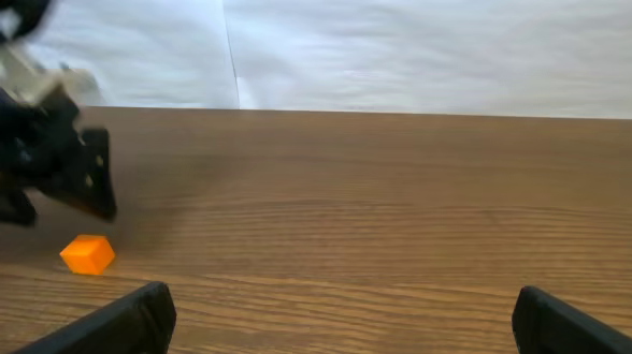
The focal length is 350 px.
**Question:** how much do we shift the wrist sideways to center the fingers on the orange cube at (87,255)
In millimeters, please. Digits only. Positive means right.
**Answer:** -233

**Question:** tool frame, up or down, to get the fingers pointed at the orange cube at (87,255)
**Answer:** down

